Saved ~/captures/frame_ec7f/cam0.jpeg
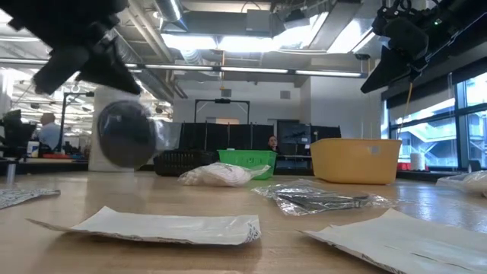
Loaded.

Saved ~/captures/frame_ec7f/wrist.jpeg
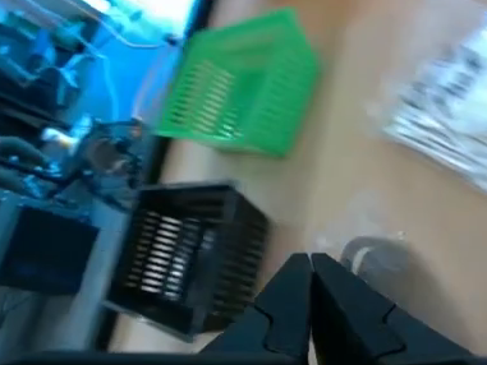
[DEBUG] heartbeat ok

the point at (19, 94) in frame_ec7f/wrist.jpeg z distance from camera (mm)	3495
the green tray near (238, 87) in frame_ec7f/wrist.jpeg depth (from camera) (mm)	441
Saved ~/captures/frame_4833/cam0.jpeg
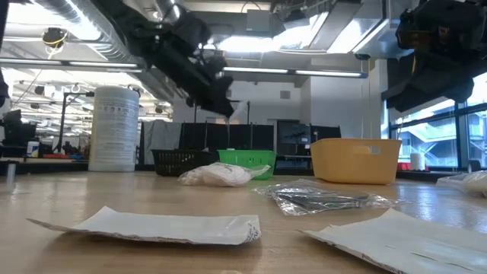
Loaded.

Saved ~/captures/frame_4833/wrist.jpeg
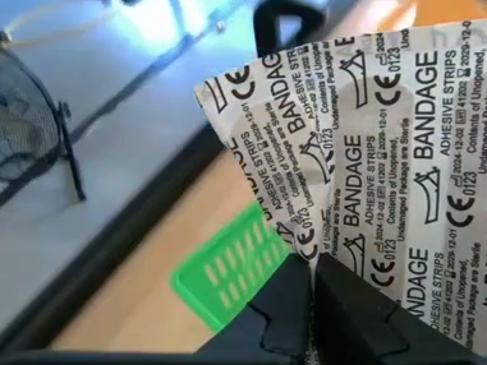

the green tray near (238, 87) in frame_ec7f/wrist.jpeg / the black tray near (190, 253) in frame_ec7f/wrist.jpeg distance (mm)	181
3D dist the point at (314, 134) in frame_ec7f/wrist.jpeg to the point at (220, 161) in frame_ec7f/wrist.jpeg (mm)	121
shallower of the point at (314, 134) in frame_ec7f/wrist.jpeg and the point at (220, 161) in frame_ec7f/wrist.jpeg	point at (314, 134) in frame_ec7f/wrist.jpeg
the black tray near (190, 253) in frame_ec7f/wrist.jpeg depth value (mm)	381
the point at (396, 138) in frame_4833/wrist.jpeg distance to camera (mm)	94
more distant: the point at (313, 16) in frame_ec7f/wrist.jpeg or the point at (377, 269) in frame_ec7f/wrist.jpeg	point at (313, 16) in frame_ec7f/wrist.jpeg
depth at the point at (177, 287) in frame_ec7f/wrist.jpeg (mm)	378
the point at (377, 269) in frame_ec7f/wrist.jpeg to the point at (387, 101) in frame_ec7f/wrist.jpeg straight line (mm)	120
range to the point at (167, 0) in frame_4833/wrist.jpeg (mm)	2579
